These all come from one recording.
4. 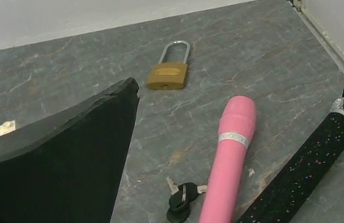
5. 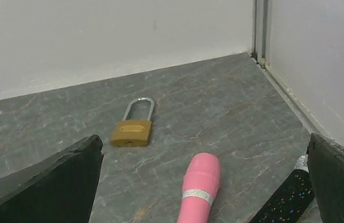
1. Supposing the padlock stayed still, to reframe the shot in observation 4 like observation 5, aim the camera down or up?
up
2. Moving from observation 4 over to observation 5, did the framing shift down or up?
up
